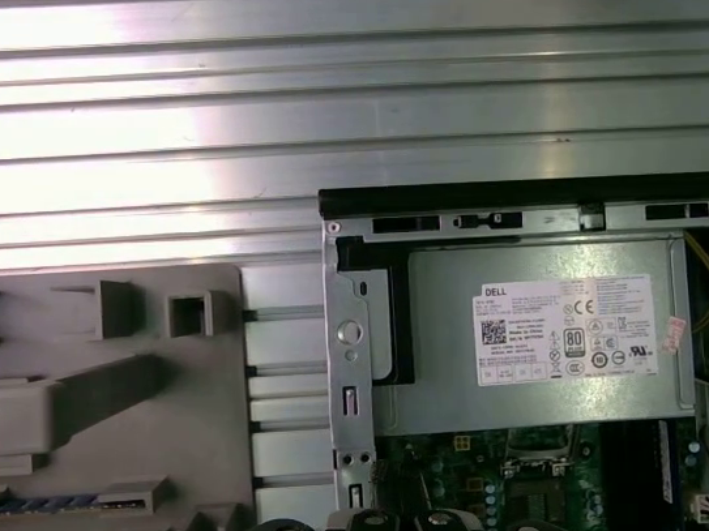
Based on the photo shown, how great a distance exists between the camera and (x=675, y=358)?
0.704 ft

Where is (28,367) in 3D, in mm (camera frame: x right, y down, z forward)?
(-231, 72, 366)

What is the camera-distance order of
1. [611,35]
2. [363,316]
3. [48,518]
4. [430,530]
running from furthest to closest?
[611,35] > [48,518] > [363,316] > [430,530]

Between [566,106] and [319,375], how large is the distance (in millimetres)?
269

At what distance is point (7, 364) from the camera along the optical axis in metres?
0.367

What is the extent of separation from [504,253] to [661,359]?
3.19 inches

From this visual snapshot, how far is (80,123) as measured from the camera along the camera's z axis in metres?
0.385

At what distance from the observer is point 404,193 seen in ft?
0.681

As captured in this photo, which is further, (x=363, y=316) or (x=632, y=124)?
(x=632, y=124)

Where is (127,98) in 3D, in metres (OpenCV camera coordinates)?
(-0.167, -0.123, 0.386)

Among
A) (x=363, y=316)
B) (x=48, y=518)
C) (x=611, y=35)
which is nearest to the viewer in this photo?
(x=363, y=316)

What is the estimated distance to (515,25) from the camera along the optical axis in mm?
387

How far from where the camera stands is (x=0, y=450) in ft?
0.737

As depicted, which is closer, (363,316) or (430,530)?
(430,530)

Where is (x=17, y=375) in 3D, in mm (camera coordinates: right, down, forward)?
(-239, 78, 366)

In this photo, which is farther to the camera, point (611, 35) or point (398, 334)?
point (611, 35)

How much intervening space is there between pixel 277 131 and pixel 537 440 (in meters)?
0.287

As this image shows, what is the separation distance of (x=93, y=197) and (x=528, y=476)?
0.368 meters

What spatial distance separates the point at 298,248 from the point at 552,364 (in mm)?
212

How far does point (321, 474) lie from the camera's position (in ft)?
1.203

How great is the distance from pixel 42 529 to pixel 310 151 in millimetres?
328

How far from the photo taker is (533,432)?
35.0 cm

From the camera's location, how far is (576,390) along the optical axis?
214 mm
